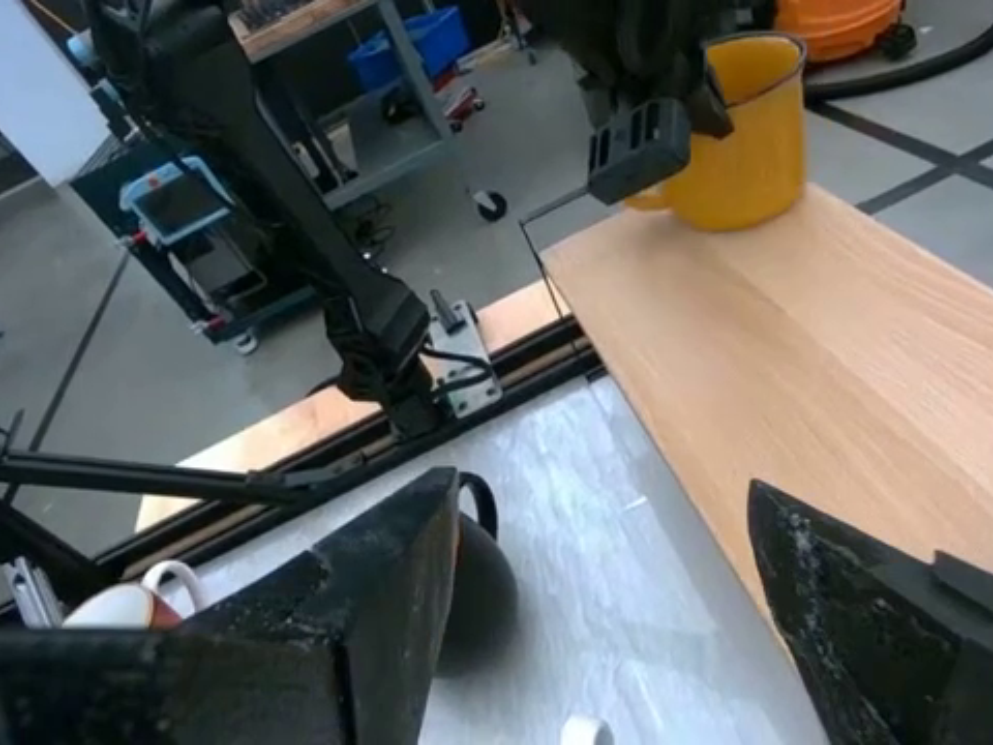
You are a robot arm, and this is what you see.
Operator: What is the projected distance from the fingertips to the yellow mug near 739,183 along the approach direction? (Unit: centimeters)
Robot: 36.6
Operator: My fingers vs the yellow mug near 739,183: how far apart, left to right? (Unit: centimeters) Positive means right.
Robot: 12.9
